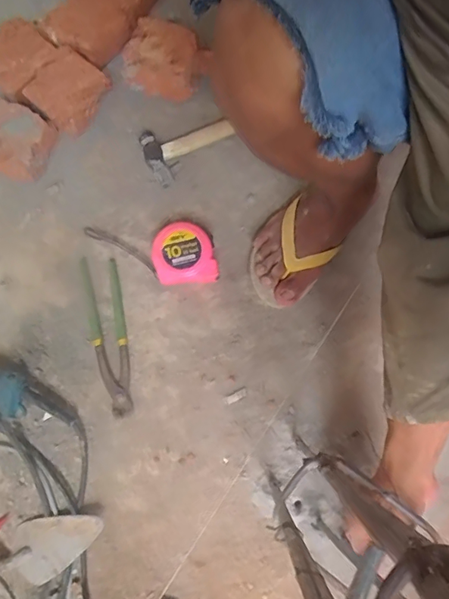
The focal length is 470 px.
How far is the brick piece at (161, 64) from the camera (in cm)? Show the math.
Opposite edges: (132, 35), (206, 74)
Physical size ~ 13.1 cm
Size in the image = sqrt((206 - 132)**2 + (74 - 35)**2) = 84 px
Distance from the camera = focal length * physical size / size in the image = 470 * 13.1 / 84 = 73.3 cm
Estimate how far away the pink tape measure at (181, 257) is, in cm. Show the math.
Opposite edges: (151, 261), (217, 261)
Physical size ~ 9.3 cm
Size in the image = 217 - 151 = 66 px
Distance from the camera = focal length * physical size / size in the image = 470 * 9.3 / 66 = 66.2 cm
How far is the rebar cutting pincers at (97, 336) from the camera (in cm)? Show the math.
Opposite edges: (79, 261), (128, 412)
Physical size ~ 22.1 cm
Size in the image = sqrt((128 - 79)**2 + (412 - 261)**2) = 159 px
Distance from the camera = focal length * physical size / size in the image = 470 * 22.1 / 159 = 65.3 cm
